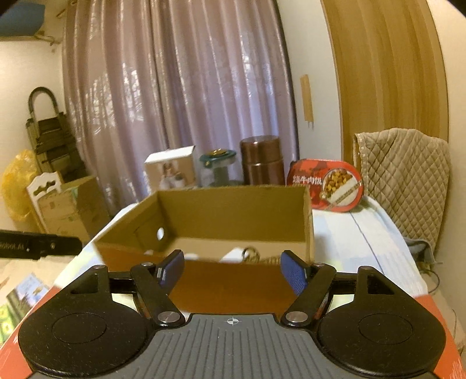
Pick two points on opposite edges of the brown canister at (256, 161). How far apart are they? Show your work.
Real span ≈ 10.5 cm
Edges: (242, 163), (282, 159)
Span in pixels = √((282 - 242)² + (163 - 159)²) = 40 px
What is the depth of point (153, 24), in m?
1.072
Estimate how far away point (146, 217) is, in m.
0.437
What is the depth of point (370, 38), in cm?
41.7
